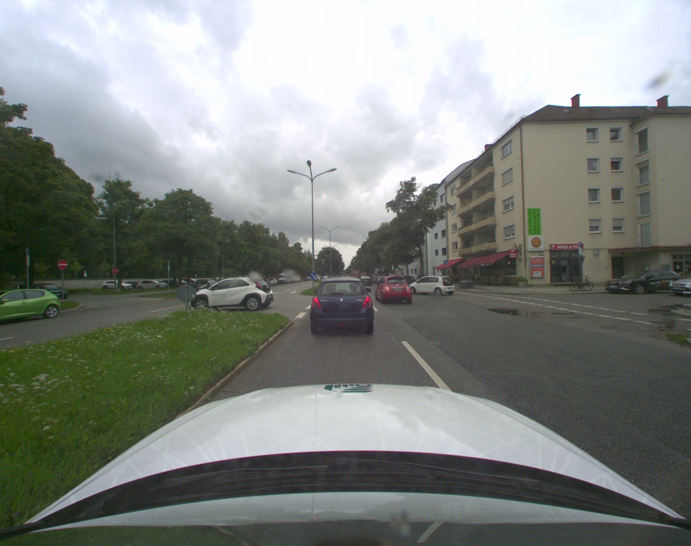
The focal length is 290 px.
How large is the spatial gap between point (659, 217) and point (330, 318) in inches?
1274

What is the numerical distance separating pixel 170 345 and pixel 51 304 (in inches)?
541

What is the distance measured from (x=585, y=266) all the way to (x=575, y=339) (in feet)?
83.3

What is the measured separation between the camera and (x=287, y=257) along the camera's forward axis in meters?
75.5

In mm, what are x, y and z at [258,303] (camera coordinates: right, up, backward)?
(-3869, -1340, -12877)

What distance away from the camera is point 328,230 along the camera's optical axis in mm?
54622

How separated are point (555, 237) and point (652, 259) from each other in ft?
25.8

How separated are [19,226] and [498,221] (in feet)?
128

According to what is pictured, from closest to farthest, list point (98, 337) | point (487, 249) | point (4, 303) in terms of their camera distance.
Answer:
point (98, 337) < point (4, 303) < point (487, 249)

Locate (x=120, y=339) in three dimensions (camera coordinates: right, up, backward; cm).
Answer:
(-466, -136, -603)

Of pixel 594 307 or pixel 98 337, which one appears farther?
pixel 594 307

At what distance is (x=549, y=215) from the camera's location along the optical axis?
2631cm

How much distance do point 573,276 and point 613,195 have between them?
31.6ft

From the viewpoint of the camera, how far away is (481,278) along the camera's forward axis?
31239mm

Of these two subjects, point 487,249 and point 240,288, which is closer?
point 240,288

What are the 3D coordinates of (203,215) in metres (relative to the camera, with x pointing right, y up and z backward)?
(-14.80, 5.89, -30.40)

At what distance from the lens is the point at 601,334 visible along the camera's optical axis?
745cm

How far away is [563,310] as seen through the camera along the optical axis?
12.2 m

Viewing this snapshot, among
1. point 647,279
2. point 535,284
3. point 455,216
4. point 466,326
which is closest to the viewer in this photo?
point 466,326

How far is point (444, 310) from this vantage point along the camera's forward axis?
1277 centimetres

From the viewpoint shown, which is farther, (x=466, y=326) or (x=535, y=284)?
(x=535, y=284)

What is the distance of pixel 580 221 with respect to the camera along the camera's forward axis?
26.4 meters

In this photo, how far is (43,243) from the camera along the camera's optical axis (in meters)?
16.8
